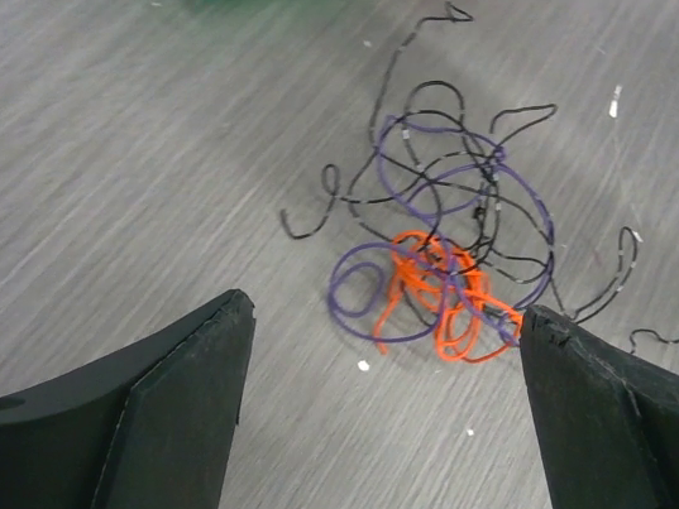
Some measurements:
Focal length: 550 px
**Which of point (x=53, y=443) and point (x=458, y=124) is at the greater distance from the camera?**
Point (x=458, y=124)

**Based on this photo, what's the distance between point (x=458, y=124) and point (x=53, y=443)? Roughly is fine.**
272 mm

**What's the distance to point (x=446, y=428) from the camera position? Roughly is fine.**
259 mm

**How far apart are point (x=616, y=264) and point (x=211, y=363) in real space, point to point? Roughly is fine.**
264 mm

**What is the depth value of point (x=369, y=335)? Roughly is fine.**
262 mm

